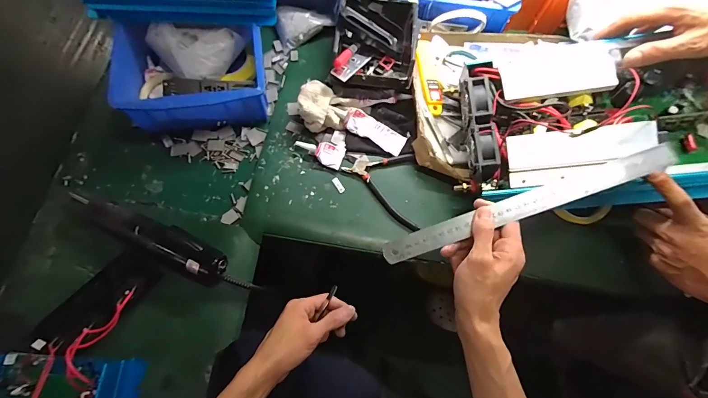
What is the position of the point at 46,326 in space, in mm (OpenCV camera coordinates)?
(-346, 143, 383)

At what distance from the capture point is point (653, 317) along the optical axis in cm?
47.6

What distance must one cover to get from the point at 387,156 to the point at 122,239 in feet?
1.210

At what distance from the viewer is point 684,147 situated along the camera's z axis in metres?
0.437

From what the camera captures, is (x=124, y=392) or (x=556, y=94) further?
(x=556, y=94)

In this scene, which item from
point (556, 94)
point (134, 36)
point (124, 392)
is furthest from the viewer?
point (134, 36)

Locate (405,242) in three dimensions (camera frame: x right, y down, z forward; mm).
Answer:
(61, 52, 405)

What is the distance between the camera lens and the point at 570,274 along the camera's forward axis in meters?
0.510

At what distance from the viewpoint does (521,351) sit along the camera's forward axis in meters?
1.065

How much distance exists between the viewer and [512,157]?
0.429m

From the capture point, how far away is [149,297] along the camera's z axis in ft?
1.403

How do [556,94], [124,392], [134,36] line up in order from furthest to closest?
[134,36] > [556,94] > [124,392]

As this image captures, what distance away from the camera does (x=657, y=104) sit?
1.542 ft

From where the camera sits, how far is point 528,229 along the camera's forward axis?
20.38 inches

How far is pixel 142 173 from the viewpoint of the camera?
0.493m

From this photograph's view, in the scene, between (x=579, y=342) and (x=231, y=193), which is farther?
(x=579, y=342)

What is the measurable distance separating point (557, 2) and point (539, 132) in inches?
11.51

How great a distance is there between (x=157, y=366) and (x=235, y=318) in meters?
0.098

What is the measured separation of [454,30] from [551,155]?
11.46 inches

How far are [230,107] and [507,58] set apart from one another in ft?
1.446

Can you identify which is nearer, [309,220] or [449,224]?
[449,224]

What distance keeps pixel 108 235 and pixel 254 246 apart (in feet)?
0.583

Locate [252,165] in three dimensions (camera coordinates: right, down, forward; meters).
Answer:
(-0.152, -0.050, 0.511)
